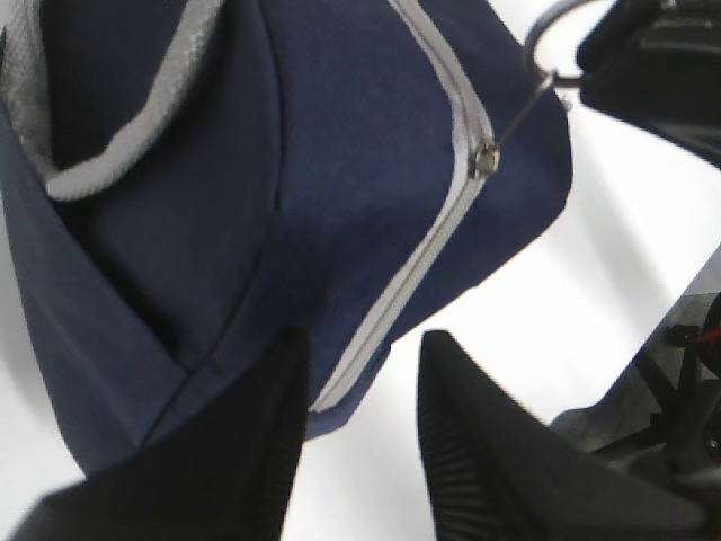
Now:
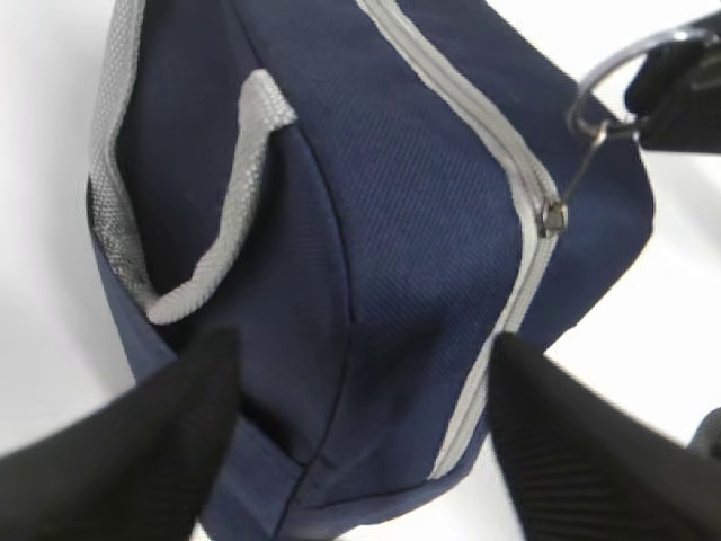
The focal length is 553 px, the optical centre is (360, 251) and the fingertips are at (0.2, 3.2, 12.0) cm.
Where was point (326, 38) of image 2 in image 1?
out of view
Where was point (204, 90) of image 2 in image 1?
out of view
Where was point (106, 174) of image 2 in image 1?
[25, 29]
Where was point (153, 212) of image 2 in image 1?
[72, 86]
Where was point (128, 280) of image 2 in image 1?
[29, 150]
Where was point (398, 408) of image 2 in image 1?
[299, 322]
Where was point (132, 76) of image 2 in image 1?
out of view
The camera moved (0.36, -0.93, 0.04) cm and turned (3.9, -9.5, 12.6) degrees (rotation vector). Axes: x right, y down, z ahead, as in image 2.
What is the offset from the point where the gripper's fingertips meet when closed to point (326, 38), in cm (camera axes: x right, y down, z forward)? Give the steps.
Match in image 1: out of view, so can't triangulate
Depth ~ 16.0 cm
Right of the camera = (x - centre x) * depth / focal length = (326 - 360) * 16.0 / 553 = -1.0 cm
Down from the camera = (y - centre y) * depth / focal length = (38 - 251) * 16.0 / 553 = -6.2 cm
From the fingertips = (right, down, depth) - fingertips = (-1.0, -6.2, 16.0) - (0.2, 3.2, 12.0) = (-1.2, -9.4, 4.0) cm
Between the fingers? no
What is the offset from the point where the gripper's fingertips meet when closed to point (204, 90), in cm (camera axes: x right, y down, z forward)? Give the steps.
Match in image 1: out of view, so can't triangulate
Depth ~ 18.0 cm
Right of the camera = (x - centre x) * depth / focal length = (204 - 360) * 18.0 / 553 = -5.1 cm
Down from the camera = (y - centre y) * depth / focal length = (90 - 251) * 18.0 / 553 = -5.2 cm
From the fingertips = (right, down, depth) - fingertips = (-5.1, -5.2, 18.0) - (0.2, 3.2, 12.0) = (-5.3, -8.4, 6.0) cm
Between the fingers? no
